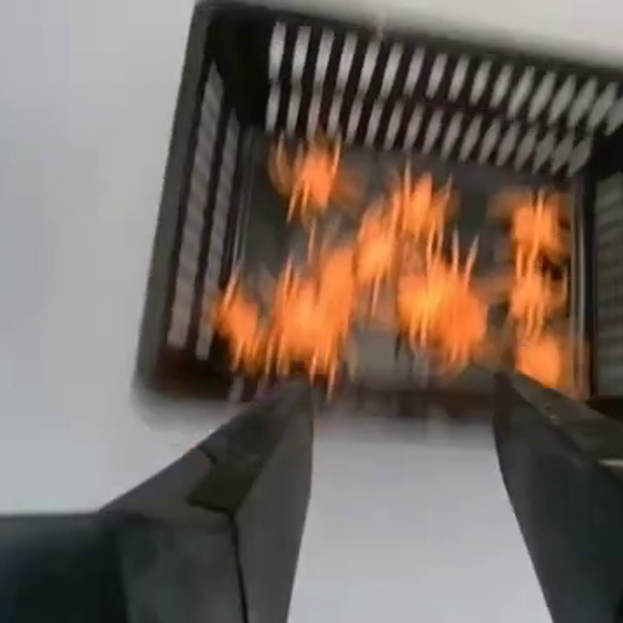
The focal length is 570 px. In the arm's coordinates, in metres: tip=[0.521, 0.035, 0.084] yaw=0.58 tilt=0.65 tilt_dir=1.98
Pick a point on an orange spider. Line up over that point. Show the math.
Orange spider: at (307, 178)
Spot straight below the gripper: (345, 435)
Offset right in the image: about -0.016 m
Offset up in the image: about 0.088 m
Image right, in the arm's axes = (cos(yaw), sin(yaw)) = (cos(0.58), sin(0.58)) = (0.836, 0.548)
Image up, in the arm's axes = (-sin(yaw), cos(yaw)) = (-0.548, 0.836)
Move = offset right * image right + offset up * image up = -0.016 * (0.836, 0.548) + 0.088 * (-0.548, 0.836) = (-0.062, 0.065) m
Target = tip + move = (0.521, 0.035) + (-0.062, 0.065) = (0.459, 0.100) m
Distance to move = sqrt((-0.062)^2 + 0.065^2) = 0.090 m
Lined up to begin with (within 0.02 m)? 0.090 >= 0.02, so no
